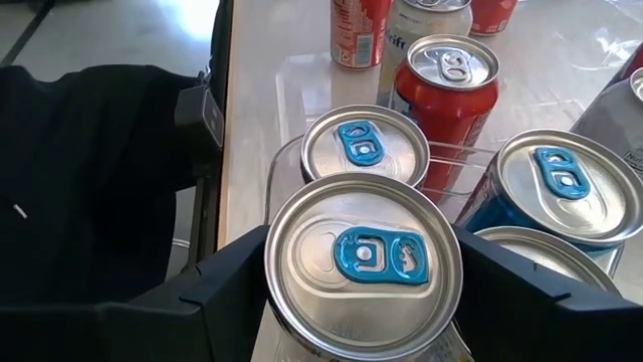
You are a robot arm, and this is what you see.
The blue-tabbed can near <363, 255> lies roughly 26 mm from the fingertips.
